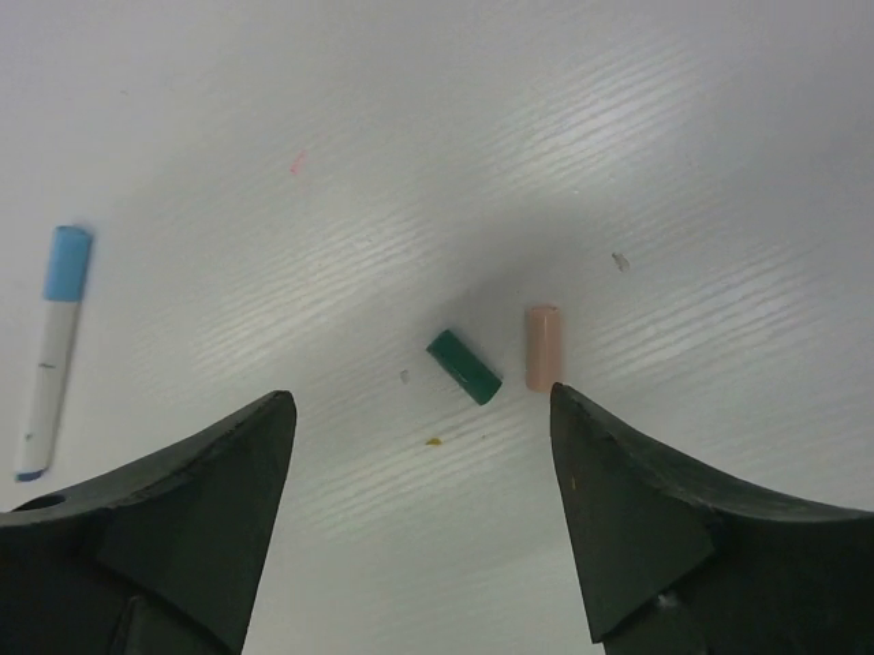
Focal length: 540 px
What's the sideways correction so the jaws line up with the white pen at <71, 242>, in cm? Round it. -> 15 centimeters to the left or so.
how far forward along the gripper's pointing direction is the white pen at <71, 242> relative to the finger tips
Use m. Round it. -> 0.09 meters in the pointing direction.
